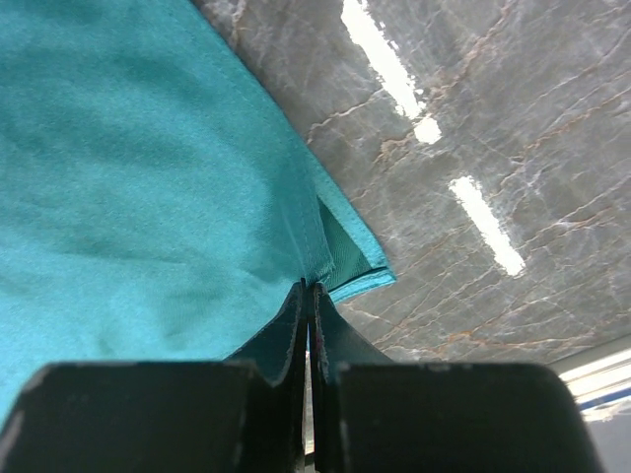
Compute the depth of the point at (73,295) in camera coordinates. roughly 17.9 cm
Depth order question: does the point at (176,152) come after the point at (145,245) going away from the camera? no
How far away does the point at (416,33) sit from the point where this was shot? roughly 11.7 cm
